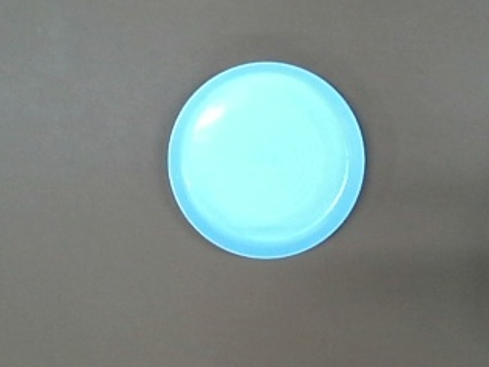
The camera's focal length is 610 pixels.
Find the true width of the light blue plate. Around 18.5 cm, I'd say.
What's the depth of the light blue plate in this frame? I'd say 58.5 cm.
